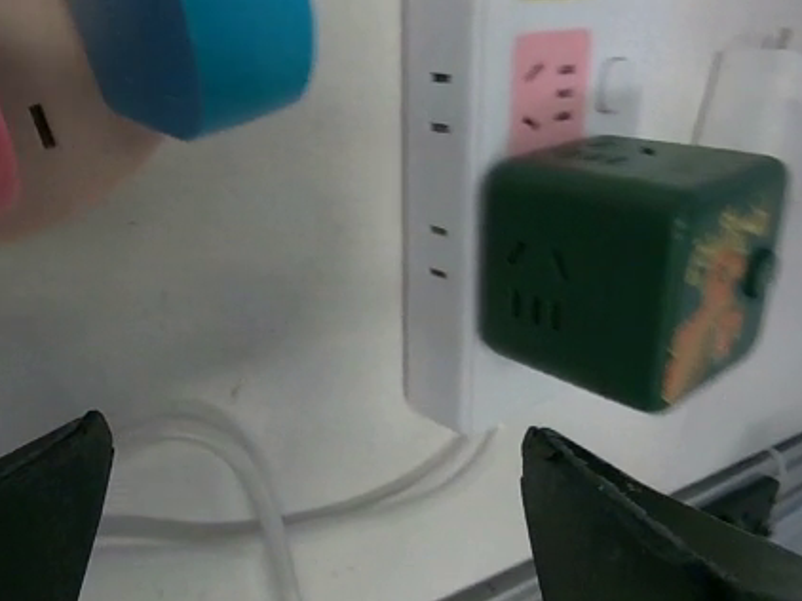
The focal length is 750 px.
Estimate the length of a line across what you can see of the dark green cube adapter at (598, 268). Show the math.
Real size: about 7.2 cm
Edge pixels: (483, 254), (766, 290)
Size in pixels = sqrt((766 - 483)^2 + (290 - 254)^2) = 285 px
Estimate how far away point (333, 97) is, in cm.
19.7
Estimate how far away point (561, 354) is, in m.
0.194
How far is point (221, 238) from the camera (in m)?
0.189
